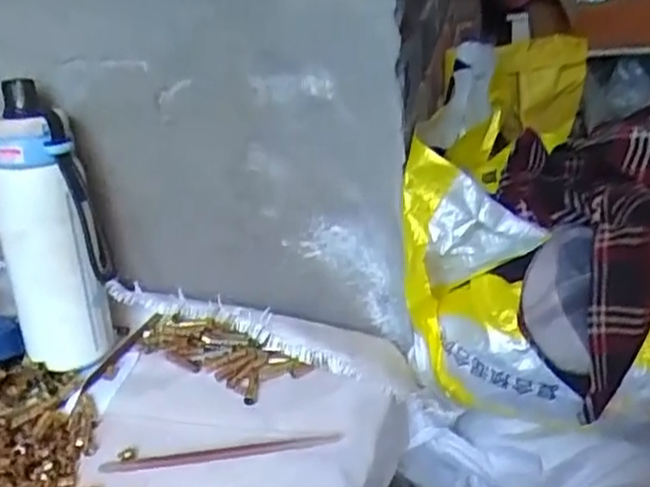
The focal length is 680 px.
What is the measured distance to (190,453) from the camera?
0.513m

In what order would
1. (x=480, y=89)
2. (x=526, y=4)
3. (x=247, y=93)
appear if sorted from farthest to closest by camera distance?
(x=526, y=4) → (x=480, y=89) → (x=247, y=93)

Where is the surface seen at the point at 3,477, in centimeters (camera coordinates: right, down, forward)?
(-22.0, 16.0, 47.4)

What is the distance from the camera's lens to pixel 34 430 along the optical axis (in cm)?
52.6

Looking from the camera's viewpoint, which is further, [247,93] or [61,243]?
[61,243]

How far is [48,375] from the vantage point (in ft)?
1.901

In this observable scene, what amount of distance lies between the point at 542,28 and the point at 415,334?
193.2 cm

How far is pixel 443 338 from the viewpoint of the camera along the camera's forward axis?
60.1 centimetres

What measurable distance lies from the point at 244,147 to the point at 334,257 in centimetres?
12.5

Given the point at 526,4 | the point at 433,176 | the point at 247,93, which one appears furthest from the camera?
the point at 526,4

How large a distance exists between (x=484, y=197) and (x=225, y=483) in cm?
28.6

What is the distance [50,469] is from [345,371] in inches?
8.97

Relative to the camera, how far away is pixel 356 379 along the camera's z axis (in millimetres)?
540

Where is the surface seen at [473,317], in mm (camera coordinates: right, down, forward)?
(128, 64, 580)

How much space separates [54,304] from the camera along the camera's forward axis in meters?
0.583

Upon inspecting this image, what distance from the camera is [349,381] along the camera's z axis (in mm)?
540

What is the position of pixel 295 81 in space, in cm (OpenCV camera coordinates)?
(-2.1, -11.7, 49.1)

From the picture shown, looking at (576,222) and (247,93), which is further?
(576,222)

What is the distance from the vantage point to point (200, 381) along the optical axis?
582mm

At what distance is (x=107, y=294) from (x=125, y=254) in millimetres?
39

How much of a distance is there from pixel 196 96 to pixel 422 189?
189 mm

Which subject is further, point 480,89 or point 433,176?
point 480,89

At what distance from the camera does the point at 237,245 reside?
0.601 m
